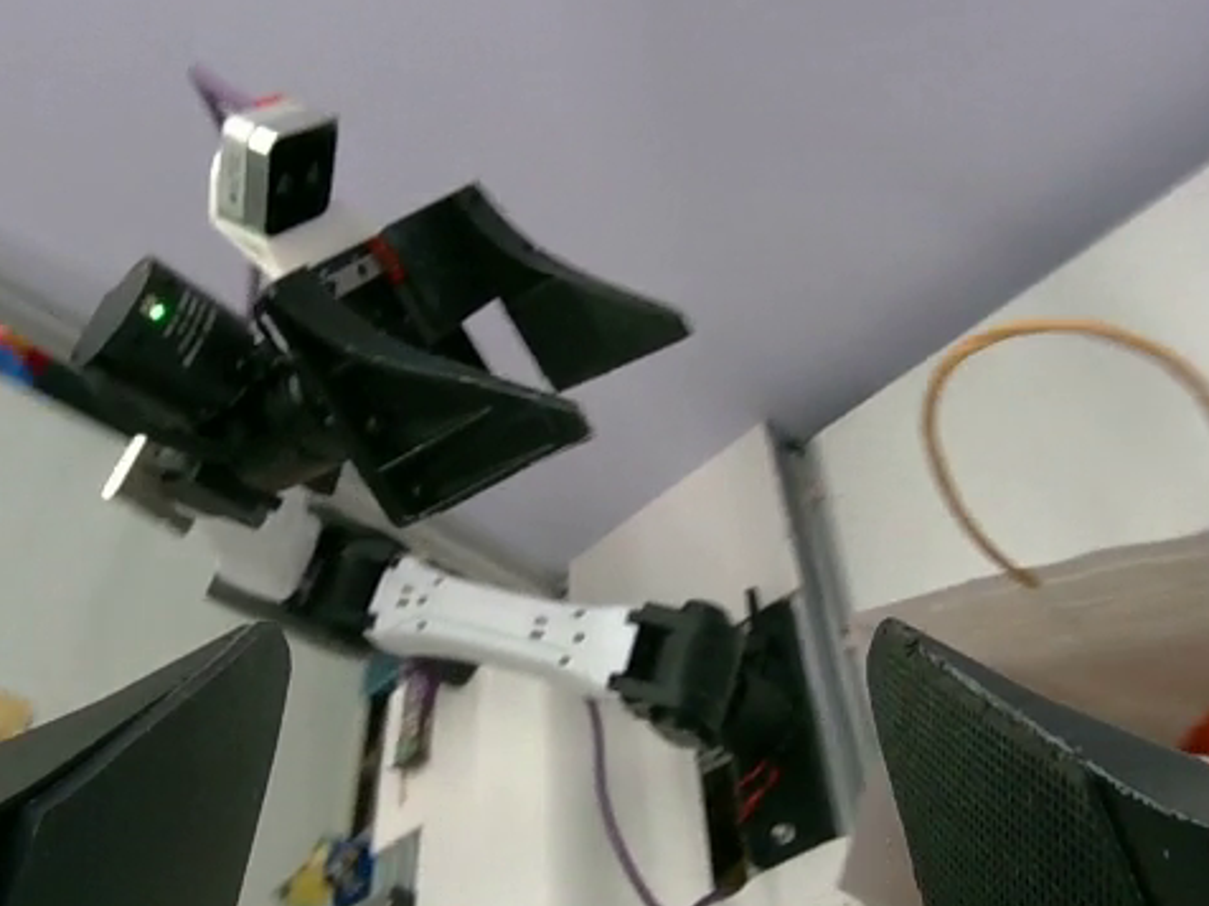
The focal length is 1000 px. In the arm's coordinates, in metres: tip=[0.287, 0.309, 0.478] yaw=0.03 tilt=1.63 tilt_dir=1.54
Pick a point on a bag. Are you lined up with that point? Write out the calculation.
Bag: at (1169, 605)
Going straight down, the gripper lands: right of the image
Offset right in the image ≈ 0.022 m, ignoring height (the point only appears left of the landing spot because of the viewpoint)
Offset up in the image ≈ 0.127 m
Image right, in the arm's axes = (cos(yaw), sin(yaw)) = (cos(0.03), sin(0.03)) = (1.000, 0.030)
Image up, in the arm's axes = (-sin(yaw), cos(yaw)) = (-0.030, 1.000)
Move = offset right × image right + offset up × image up = 0.022 × (1.000, 0.030) + 0.127 × (-0.030, 1.000) = (0.018, 0.128) m
Target = tip + move = (0.287, 0.309) + (0.018, 0.128) = (0.305, 0.437) m
Distance to move = √(0.018² + 0.128²) = 0.129 m
Lined up (within 0.02 m)? 0.129 ≥ 0.02, so no
